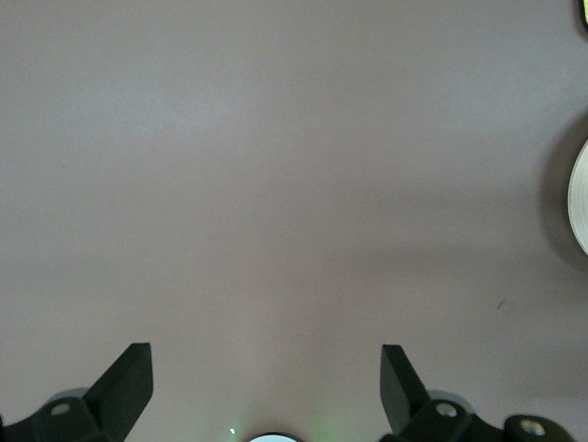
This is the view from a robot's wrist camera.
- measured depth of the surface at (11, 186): 631 millimetres
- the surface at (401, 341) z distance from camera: 657 millimetres
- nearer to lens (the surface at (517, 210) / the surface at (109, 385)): the surface at (109, 385)
